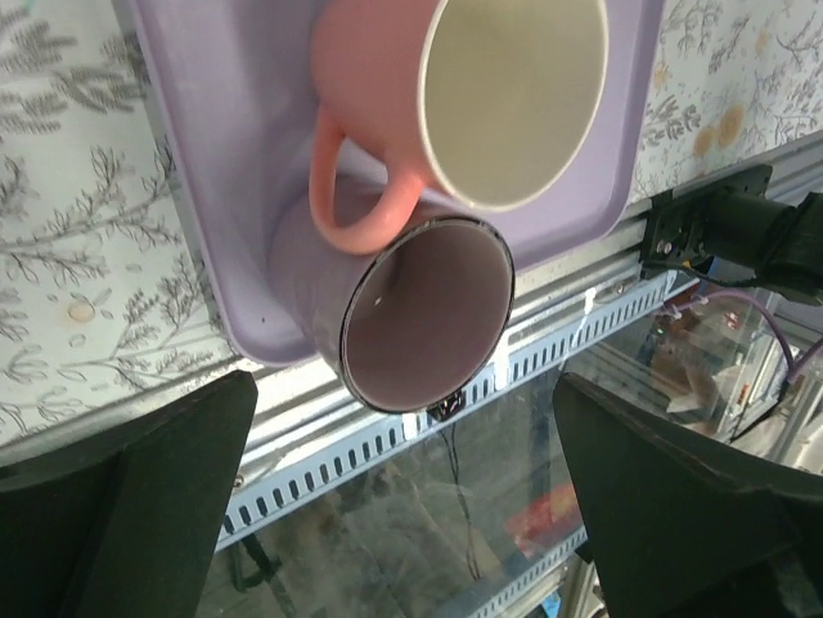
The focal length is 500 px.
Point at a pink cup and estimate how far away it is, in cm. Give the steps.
Position in the image: (472, 95)
Edge pixels: (316, 126), (589, 126)
Size in pixels = 589 - 316 = 273 px
Real size ≈ 10.7 cm
Distance = focal length · real size / size in pixels = 500 · 10.7 / 273 = 19.6 cm
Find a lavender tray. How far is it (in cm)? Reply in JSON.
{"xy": [226, 61], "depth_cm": 19.8}
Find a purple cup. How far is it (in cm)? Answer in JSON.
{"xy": [406, 321], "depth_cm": 26.2}
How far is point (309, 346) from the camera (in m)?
0.276
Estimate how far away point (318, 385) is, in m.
0.301
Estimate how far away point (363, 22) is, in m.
0.164
